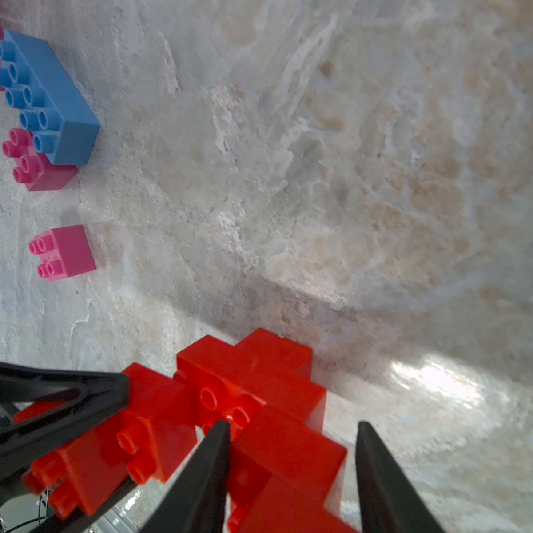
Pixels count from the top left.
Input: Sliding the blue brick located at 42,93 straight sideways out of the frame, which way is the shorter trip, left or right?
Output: left
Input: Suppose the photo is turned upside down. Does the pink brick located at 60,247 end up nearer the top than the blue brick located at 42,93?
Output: yes
